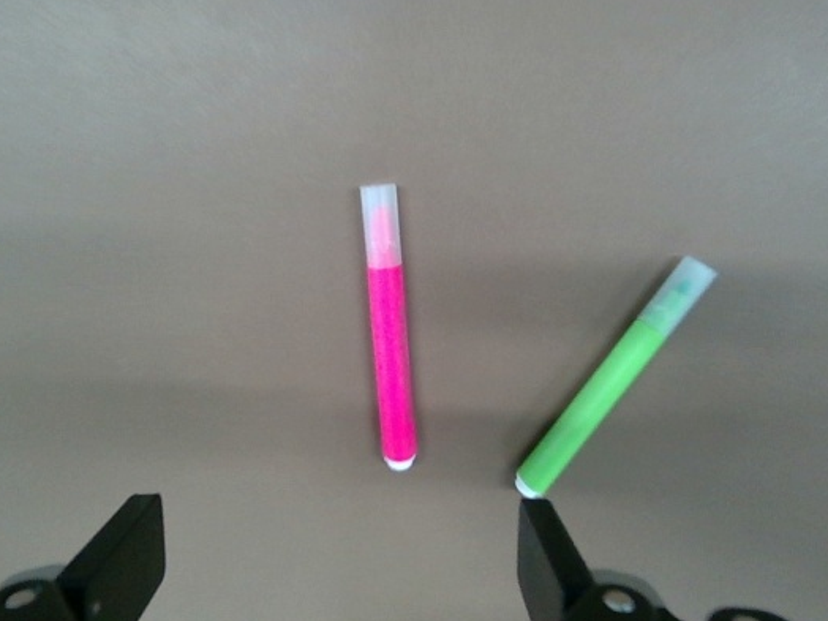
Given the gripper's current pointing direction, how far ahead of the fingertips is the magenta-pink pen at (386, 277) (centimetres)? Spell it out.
eleven centimetres
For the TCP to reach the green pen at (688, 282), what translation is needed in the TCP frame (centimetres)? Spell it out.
right fourteen centimetres, up five centimetres, forward eleven centimetres
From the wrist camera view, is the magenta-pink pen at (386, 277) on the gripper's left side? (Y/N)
N
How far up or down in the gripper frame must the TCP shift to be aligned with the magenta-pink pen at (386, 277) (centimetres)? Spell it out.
up five centimetres
